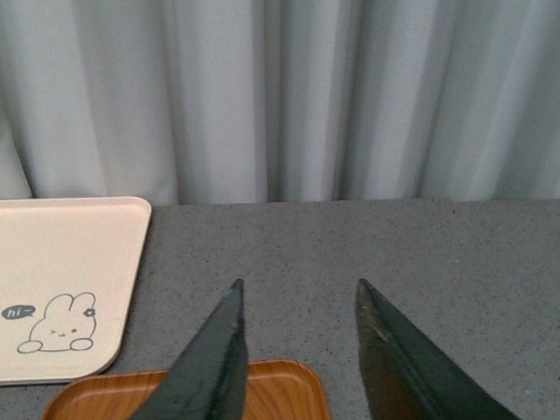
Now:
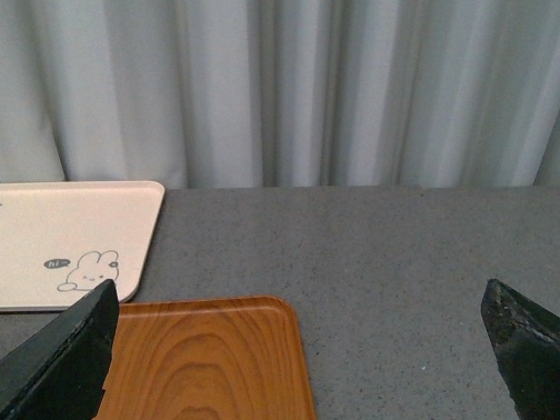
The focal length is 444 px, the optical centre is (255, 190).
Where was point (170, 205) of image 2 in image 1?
[158, 227]
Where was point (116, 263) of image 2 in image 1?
[92, 311]
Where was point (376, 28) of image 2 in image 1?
[407, 14]
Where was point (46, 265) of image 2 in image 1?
[4, 314]
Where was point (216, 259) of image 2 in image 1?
[216, 302]
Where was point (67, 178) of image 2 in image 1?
[33, 193]
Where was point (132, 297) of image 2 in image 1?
[114, 361]
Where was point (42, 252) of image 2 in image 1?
[0, 296]
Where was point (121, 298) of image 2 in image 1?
[99, 366]
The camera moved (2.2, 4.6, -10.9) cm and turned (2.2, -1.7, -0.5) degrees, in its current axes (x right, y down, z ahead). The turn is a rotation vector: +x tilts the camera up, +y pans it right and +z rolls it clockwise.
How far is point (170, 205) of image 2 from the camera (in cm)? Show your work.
Match in image 1: (158, 227)
Lens distortion: small
With the camera's turn undone = (158, 227) rotated by (-2.2, 1.7, 0.5) degrees = (171, 243)
Parallax in y = 243 - 205 = 38 px
Pixels from centre = 243 - 190 = 53 px
Depth = (focal length × move down - pixels from centre × move ahead) / parallax = (444 × 4.6 - 53 × (-10.9)) / 38 = (2042.4 - (-577.7)) / 38 = 2620.1 / 38 = 69.0 cm
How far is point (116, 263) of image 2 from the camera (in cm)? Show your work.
Match in image 1: (92, 311)
Lens distortion: small
With the camera's turn undone = (92, 311) rotated by (-2.2, 1.7, 0.5) degrees = (104, 327)
Parallax in y = 327 - 263 = 64 px
Pixels from centre = 327 - 190 = 137 px
Depth = (focal length × move down - pixels from centre × move ahead) / parallax = (444 × 4.6 - 137 × (-10.9)) / 64 = (2042.4 - (-1493.3)) / 64 = 3535.7 / 64 = 55.2 cm
